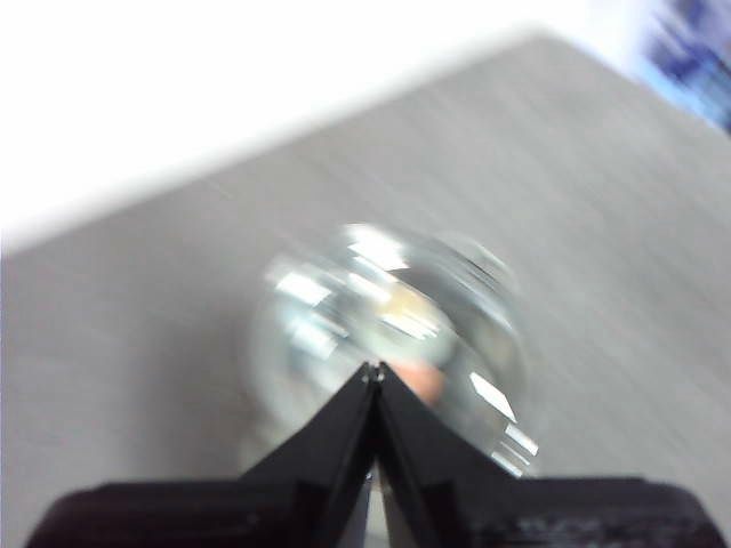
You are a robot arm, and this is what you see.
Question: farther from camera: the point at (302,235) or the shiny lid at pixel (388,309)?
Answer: point at (302,235)

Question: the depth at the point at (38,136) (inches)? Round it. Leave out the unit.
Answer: 25

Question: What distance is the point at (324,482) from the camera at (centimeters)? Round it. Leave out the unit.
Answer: 8

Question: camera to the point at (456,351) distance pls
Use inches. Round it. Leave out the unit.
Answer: 21

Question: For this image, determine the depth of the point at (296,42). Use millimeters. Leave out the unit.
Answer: 783

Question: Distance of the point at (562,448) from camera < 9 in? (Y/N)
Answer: N.

